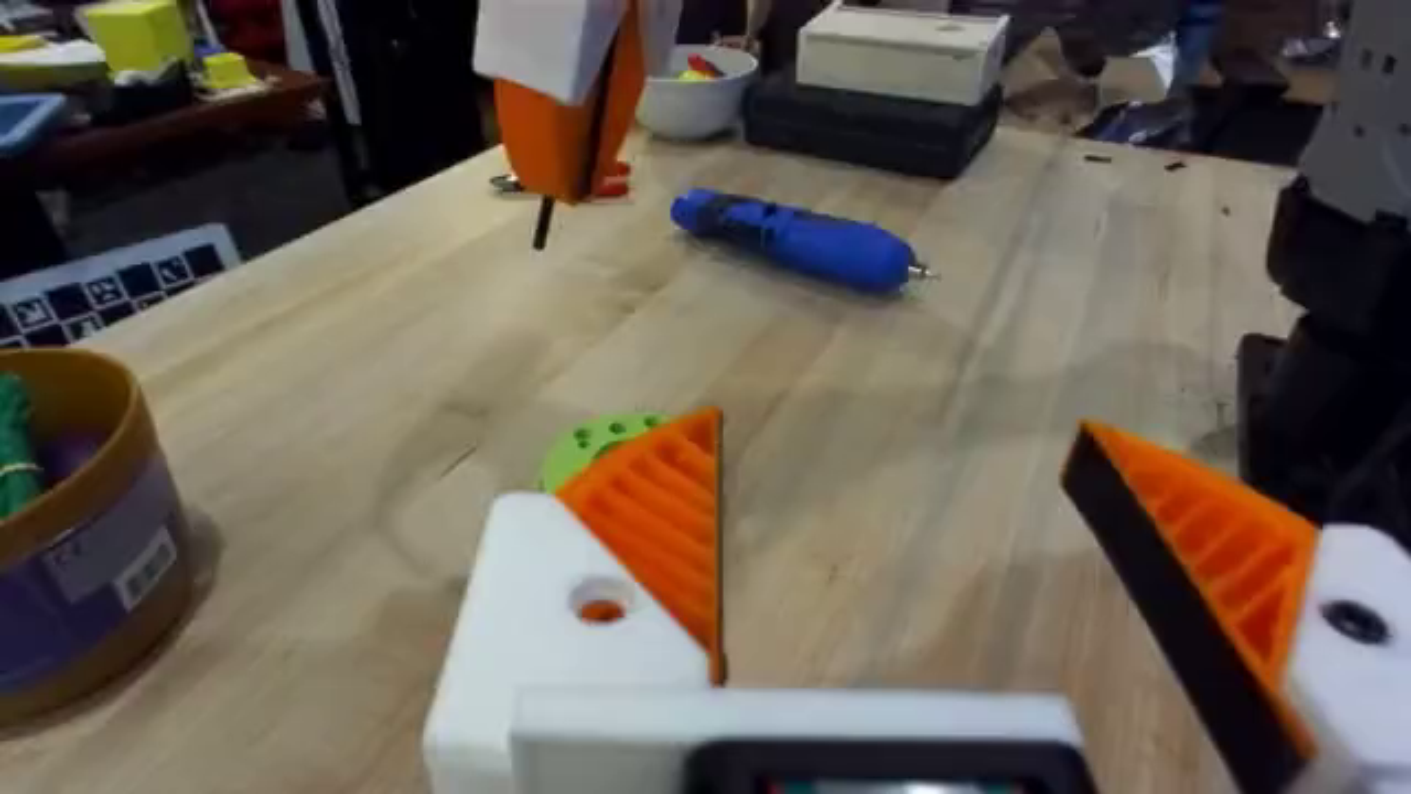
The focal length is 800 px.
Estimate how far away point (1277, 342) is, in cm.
51.7
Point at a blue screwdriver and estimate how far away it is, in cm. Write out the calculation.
Position in the image: (796, 234)
Endpoints: (673, 203), (932, 276)
Size in the image = √((932 − 673)² + (276 − 203)²) = 269 px
Actual size ≈ 21.7 cm
Depth = focal length × actual size ÷ size in the image = 800 × 21.7 ÷ 269 = 64.5 cm
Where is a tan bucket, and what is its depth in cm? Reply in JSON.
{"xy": [100, 576], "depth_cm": 30.4}
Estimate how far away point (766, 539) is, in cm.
39.6
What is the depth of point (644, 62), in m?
0.275
